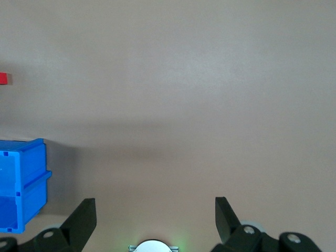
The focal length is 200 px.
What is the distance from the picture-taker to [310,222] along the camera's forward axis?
73.2cm

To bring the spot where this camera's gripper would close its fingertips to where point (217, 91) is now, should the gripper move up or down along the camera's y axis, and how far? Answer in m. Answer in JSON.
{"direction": "up", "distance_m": 0.176}

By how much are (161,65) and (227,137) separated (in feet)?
1.056

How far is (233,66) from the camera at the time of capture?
0.646 m

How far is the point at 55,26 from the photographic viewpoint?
25.03 inches

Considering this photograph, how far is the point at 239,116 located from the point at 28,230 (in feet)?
2.884

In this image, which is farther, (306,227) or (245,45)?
(306,227)

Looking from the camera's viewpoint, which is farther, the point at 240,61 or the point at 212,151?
the point at 212,151

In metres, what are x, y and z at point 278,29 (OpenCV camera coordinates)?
(0.339, -0.302, 0.624)

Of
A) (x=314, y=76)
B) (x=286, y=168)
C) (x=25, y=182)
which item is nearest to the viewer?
(x=25, y=182)

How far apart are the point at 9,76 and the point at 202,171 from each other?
719 mm

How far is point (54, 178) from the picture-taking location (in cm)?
72.3

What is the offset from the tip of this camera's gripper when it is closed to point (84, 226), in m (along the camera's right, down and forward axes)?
(-0.044, 0.005, -0.034)

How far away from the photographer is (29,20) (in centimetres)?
63.4

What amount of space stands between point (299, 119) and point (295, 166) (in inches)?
6.57

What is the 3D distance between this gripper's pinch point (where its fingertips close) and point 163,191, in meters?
0.586

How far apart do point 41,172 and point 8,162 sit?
120 millimetres

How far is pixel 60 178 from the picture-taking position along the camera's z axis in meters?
0.723

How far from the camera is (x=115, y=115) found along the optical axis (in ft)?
2.232

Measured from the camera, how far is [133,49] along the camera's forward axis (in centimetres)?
64.3

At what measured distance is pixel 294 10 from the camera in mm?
614

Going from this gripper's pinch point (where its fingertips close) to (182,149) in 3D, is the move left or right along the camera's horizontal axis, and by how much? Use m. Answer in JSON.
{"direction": "right", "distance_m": 0.057}

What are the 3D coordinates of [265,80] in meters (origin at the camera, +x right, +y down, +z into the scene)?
(0.310, -0.149, 0.651)

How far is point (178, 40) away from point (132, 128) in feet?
1.049

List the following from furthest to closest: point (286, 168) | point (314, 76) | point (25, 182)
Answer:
point (286, 168), point (314, 76), point (25, 182)

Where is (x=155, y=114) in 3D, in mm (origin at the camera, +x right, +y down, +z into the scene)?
(-45, -42, 677)

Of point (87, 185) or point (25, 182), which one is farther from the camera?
point (87, 185)
